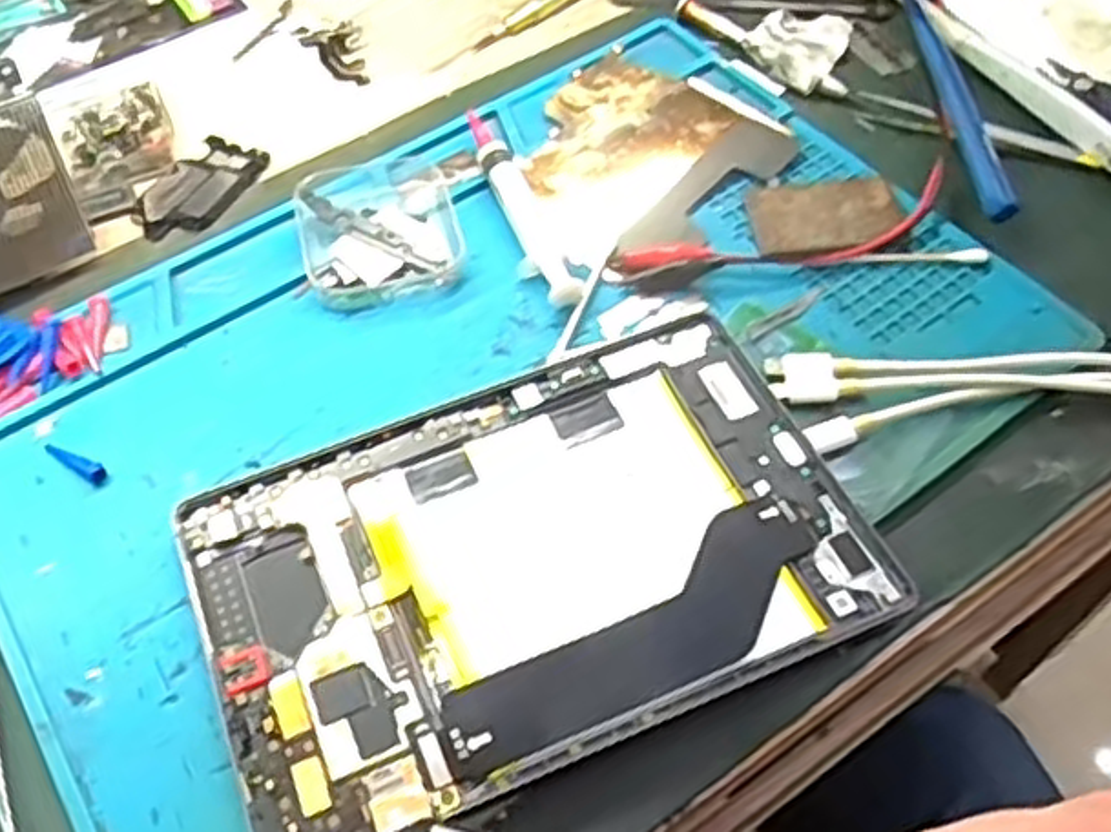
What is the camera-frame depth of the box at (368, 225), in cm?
43.9
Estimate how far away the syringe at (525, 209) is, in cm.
44.3
